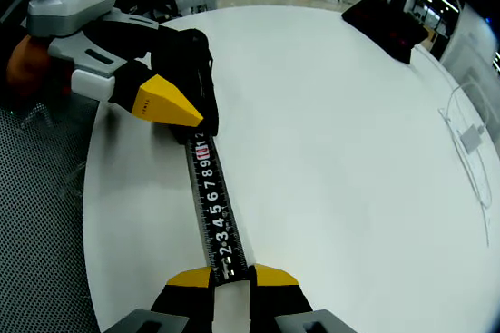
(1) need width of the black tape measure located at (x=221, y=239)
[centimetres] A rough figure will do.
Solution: 2 centimetres
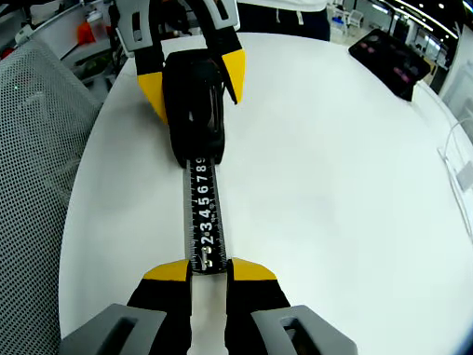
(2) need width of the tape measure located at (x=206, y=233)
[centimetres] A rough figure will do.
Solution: 2 centimetres
